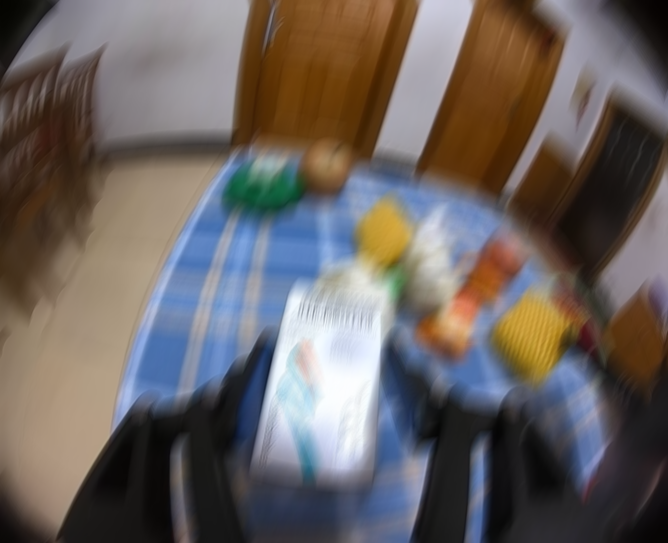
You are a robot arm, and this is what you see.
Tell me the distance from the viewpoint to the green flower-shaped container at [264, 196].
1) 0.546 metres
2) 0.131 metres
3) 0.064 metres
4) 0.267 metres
4
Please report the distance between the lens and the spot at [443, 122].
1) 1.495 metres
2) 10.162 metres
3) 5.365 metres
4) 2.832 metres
1
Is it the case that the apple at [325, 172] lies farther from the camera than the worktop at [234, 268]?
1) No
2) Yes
2
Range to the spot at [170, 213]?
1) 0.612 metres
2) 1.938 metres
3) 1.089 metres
3
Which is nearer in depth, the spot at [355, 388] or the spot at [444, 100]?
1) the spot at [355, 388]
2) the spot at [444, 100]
1
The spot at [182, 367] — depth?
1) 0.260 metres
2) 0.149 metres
2
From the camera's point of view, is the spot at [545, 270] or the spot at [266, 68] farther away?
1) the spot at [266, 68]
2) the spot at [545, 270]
2
